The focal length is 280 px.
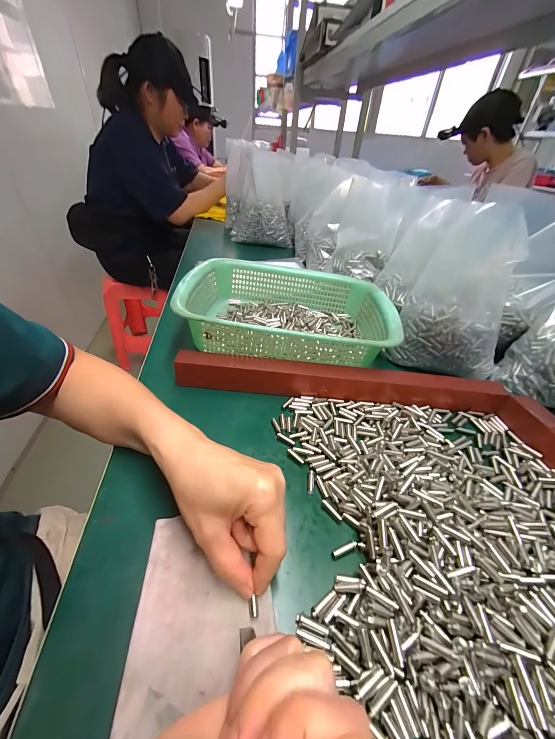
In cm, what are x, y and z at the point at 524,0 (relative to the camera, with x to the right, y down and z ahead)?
(41.5, -62.1, 47.8)

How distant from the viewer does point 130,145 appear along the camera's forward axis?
3.113 ft

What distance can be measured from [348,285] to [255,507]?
41.9cm

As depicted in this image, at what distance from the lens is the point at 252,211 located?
30.47 inches

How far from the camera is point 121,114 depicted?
0.914 meters

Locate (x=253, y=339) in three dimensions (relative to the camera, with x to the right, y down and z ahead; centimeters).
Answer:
(-3.0, -3.8, 35.2)

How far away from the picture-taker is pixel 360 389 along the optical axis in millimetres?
342

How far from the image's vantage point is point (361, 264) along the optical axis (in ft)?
1.754

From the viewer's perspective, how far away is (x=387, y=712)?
15.7 cm

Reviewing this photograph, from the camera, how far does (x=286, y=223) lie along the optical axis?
82.3cm

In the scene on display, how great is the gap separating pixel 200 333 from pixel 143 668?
0.951 ft

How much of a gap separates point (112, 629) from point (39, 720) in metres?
0.041

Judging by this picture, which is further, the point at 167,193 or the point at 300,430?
the point at 167,193

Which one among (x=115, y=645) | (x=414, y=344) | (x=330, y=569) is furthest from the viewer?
(x=414, y=344)

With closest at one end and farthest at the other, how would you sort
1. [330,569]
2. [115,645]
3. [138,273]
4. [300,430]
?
[115,645], [330,569], [300,430], [138,273]

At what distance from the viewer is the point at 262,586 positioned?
0.606 ft

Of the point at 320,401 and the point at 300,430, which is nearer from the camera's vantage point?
the point at 300,430

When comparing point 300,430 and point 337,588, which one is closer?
point 337,588

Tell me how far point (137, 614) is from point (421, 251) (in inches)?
20.40

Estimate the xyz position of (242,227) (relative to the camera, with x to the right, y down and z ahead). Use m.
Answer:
(-0.102, -0.410, 0.821)

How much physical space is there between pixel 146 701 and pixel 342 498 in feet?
0.564

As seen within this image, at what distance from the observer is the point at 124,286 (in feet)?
4.141

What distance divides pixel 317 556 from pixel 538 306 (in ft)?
1.368
